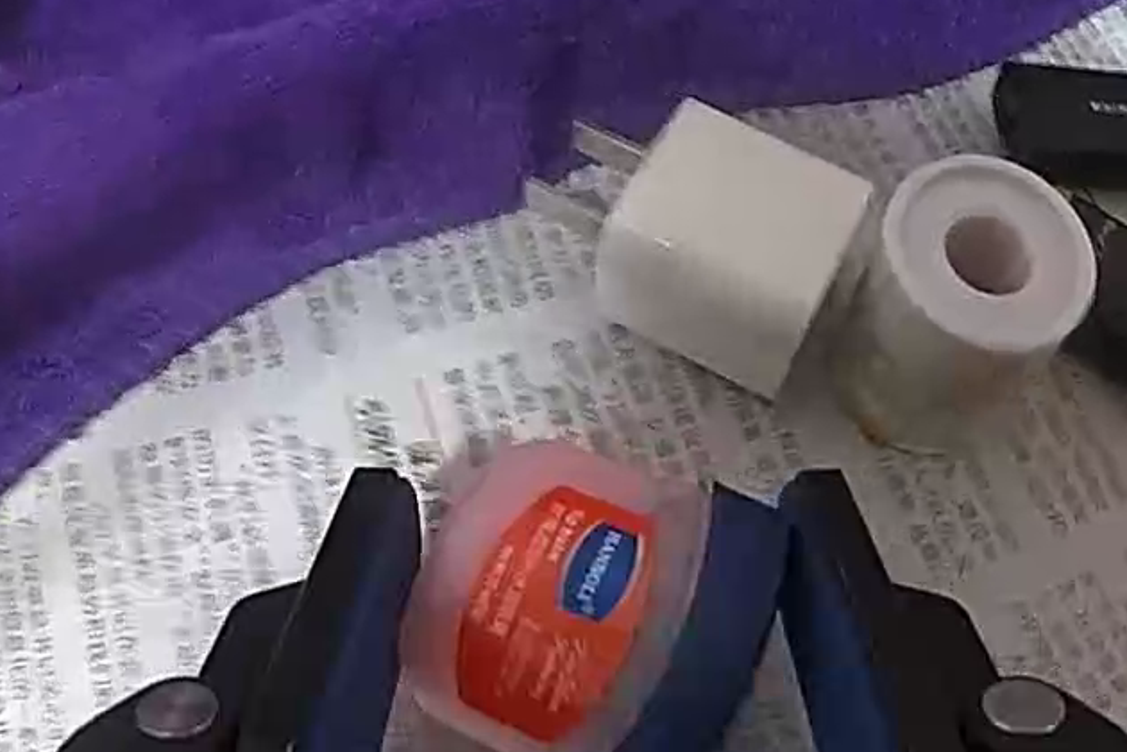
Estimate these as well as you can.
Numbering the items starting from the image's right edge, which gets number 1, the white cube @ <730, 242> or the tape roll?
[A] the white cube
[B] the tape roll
[B]

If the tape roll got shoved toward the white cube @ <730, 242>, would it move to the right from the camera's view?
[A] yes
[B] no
[B]

